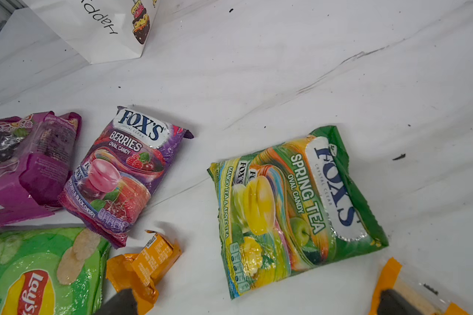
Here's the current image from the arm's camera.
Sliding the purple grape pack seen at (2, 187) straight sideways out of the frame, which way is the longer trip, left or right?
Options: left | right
right
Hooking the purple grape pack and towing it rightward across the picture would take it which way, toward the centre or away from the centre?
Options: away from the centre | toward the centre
toward the centre
